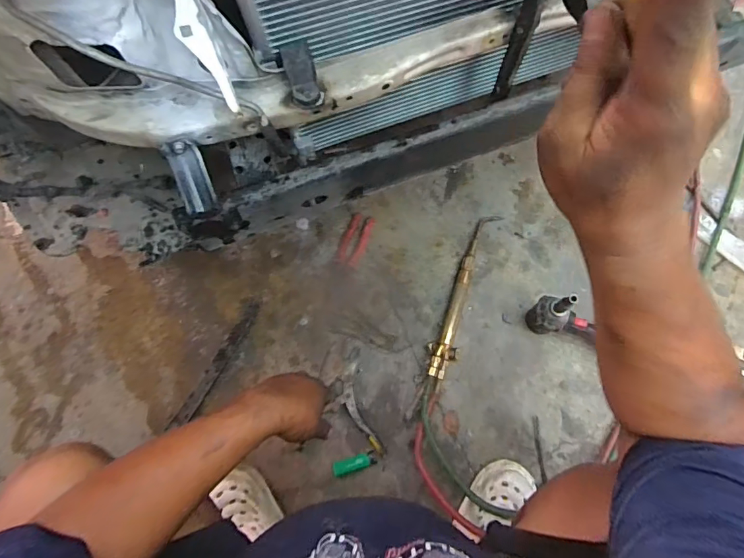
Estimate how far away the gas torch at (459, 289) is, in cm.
94.7
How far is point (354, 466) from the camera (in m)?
0.850
